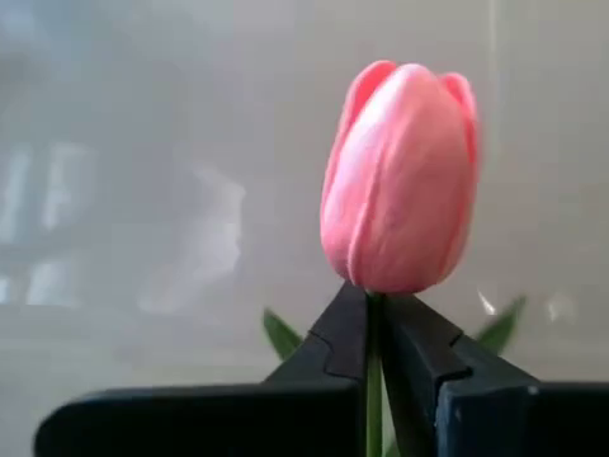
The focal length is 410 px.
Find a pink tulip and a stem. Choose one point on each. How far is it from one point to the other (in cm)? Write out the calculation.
Pink tulip: pixel (404, 158), depth ≈ 7.7 cm
Stem: pixel (376, 300), depth ≈ 9.2 cm
Offset across the image ≈ 2.9 cm
Depth offset = 9.2 - 7.7 = 1.5 cm
Total distance = √(offset across the image² + depth offset²) = √(2.9² + 1.5²) = 3.3 cm
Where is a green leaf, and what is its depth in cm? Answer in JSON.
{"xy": [286, 338], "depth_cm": 20.8}
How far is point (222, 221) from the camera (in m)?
0.223
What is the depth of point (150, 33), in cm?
24.9
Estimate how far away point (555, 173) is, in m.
0.200
